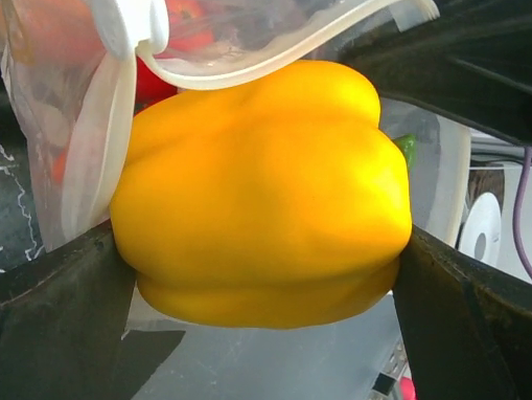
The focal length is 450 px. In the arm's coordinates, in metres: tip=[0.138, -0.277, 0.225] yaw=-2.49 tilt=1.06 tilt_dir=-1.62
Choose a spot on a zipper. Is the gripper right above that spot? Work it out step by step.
Zipper: at (274, 57)
Spot straight below the gripper: (16, 166)
Gap right in the picture ≈ -0.015 m (measured parallel to the ground, though from here the point appears right of the landing spot)
Gap up in the picture ≈ 0.052 m
Picture right, in the arm's axes = (cos(yaw), sin(yaw)) = (cos(-2.49), sin(-2.49)) = (-0.795, -0.606)
Picture up, in the arm's axes = (-sin(yaw), cos(yaw)) = (0.606, -0.795)
Move = gap right × picture right + gap up × picture up = -0.015 × (-0.795, -0.606) + 0.052 × (0.606, -0.795) = (0.043, -0.032) m
Target = tip + move = (0.138, -0.277) + (0.043, -0.032) = (0.181, -0.309) m
Length of the move = √(0.043² + (-0.032)²) = 0.054 m
Lined up (within 0.02 m)? 0.054 ≥ 0.02, so no
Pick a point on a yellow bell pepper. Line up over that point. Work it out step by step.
Yellow bell pepper: at (263, 192)
Spot straight below the gripper: (16, 166)
Gap right in the picture ≈ -0.030 m (measured parallel to the ground, though from here the point appears right of the landing spot)
Gap up in the picture ≈ 0.019 m (measured parallel to the ground, though from here the point appears below the landing spot)
Picture right, in the arm's axes = (cos(yaw), sin(yaw)) = (cos(-2.49), sin(-2.49)) = (-0.795, -0.606)
Picture up, in the arm's axes = (-sin(yaw), cos(yaw)) = (0.606, -0.795)
Move = gap right × picture right + gap up × picture up = -0.030 × (-0.795, -0.606) + 0.019 × (0.606, -0.795) = (0.035, 0.003) m
Target = tip + move = (0.138, -0.277) + (0.035, 0.003) = (0.173, -0.274) m
Length of the move = √(0.035² + 0.003²) = 0.035 m
Lined up before moving (within 0.02 m)? 0.035 ≥ 0.02, so no
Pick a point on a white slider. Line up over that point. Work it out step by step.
White slider: at (128, 12)
Spot straight below the gripper: (16, 166)
Gap right in the picture ≈ -0.053 m (measured parallel to the ground, though from here the point appears right of the landing spot)
Gap up in the picture ≈ 0.059 m
Picture right, in the arm's axes = (cos(yaw), sin(yaw)) = (cos(-2.49), sin(-2.49)) = (-0.795, -0.606)
Picture up, in the arm's axes = (-sin(yaw), cos(yaw)) = (0.606, -0.795)
Move = gap right × picture right + gap up × picture up = -0.053 × (-0.795, -0.606) + 0.059 × (0.606, -0.795) = (0.078, -0.015) m
Target = tip + move = (0.138, -0.277) + (0.078, -0.015) = (0.216, -0.292) m
Length of the move = √(0.078² + (-0.015)²) = 0.079 m
Lined up before moving (within 0.02 m)? 0.079 ≥ 0.02, so no
